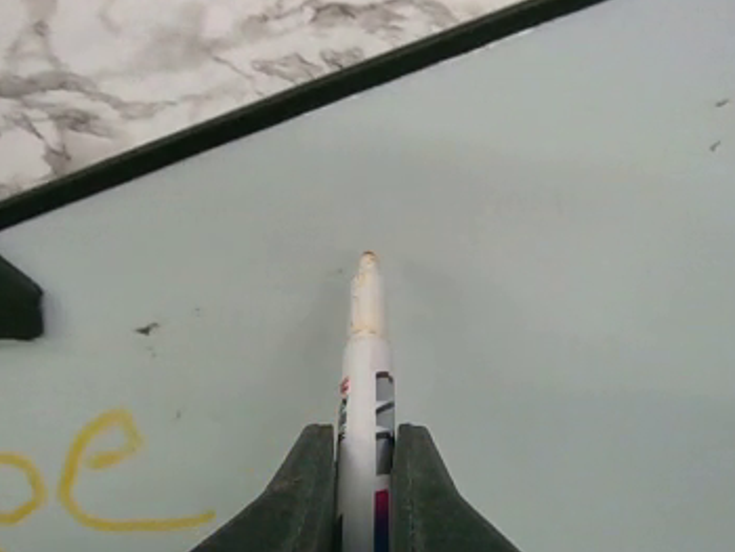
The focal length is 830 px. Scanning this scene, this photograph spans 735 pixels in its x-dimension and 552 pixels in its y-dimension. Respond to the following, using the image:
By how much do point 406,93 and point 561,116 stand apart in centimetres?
3.8

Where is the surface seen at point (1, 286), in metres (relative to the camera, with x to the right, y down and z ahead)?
(-0.083, 0.003, 0.190)

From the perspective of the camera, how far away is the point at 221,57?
19.81 inches

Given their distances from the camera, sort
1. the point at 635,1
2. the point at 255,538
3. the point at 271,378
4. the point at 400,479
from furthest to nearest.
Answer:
the point at 271,378, the point at 635,1, the point at 400,479, the point at 255,538

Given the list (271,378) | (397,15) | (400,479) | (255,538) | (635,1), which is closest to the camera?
(255,538)

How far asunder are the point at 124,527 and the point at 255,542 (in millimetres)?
146

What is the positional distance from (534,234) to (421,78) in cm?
4.9

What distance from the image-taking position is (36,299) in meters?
0.194

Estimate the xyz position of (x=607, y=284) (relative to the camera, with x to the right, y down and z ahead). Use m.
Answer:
(0.063, 0.002, 0.214)

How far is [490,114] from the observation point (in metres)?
0.193

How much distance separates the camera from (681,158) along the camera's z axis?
0.213 meters

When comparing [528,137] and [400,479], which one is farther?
[528,137]

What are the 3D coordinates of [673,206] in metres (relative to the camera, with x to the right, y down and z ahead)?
(0.081, -0.018, 0.216)

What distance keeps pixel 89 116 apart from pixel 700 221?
0.389 m

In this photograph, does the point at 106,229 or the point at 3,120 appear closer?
the point at 106,229

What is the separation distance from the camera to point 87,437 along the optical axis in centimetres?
21.1

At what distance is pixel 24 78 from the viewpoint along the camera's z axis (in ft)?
1.718

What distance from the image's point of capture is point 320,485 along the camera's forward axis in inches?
4.40

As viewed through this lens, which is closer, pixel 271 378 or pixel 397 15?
pixel 271 378

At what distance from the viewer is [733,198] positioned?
0.720ft

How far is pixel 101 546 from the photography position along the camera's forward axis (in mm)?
224

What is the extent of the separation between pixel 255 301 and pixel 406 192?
0.149 feet

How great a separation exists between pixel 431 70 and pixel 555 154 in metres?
0.037
